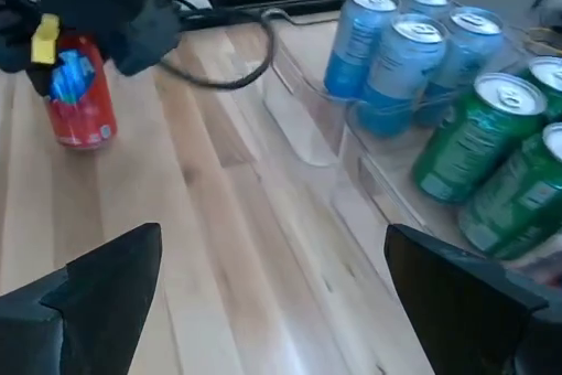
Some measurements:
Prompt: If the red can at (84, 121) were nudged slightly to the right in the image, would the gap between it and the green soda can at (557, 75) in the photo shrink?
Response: yes

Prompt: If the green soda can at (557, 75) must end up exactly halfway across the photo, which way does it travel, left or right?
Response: left

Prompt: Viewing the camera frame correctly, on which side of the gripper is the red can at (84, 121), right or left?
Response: left

